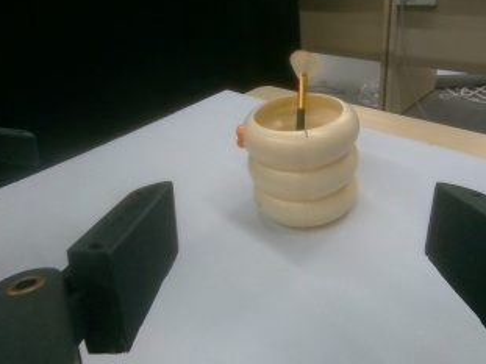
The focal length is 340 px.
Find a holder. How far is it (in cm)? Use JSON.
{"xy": [303, 160], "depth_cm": 27.2}
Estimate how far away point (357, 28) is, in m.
1.80
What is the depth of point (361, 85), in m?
2.40
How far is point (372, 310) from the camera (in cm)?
24.5
